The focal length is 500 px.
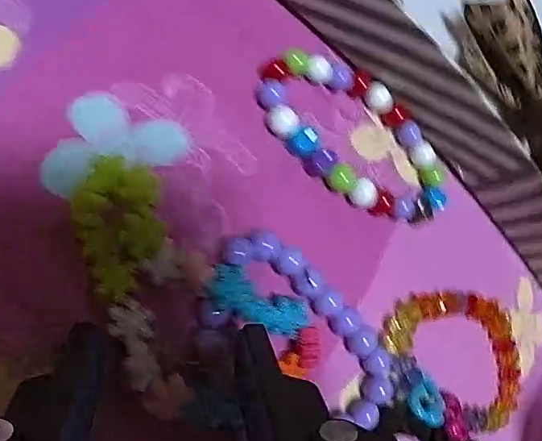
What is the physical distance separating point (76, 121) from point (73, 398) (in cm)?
8.2

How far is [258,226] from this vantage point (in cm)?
15.2

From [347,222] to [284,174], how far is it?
0.028 m

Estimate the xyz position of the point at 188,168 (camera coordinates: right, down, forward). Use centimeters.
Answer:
(-2.5, -1.5, 14.6)

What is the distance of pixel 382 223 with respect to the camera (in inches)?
6.91

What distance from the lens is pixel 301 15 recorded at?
0.178m

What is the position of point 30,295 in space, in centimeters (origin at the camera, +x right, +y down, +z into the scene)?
(-6.2, 2.0, 11.8)

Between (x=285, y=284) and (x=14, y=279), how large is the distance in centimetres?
7.9

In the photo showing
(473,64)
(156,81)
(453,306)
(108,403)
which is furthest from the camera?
(473,64)

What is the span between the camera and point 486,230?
203 millimetres

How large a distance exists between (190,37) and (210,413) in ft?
0.390

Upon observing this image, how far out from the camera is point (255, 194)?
15.5 cm

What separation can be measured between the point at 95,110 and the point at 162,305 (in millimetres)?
60

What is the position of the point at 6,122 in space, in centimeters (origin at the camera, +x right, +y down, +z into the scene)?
(-7.4, -2.8, 12.3)

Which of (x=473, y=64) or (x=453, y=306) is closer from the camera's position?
(x=453, y=306)

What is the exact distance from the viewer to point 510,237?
8.03 inches

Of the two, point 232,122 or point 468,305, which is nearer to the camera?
point 232,122

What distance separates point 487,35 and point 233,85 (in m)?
0.130

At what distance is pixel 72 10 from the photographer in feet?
0.458

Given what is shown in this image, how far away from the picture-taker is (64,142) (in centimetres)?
13.0

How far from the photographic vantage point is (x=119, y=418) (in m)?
0.121

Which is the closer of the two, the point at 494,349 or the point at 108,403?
the point at 108,403

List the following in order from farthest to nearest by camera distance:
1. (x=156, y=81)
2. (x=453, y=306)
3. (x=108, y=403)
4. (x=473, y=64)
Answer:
(x=473, y=64) → (x=453, y=306) → (x=156, y=81) → (x=108, y=403)
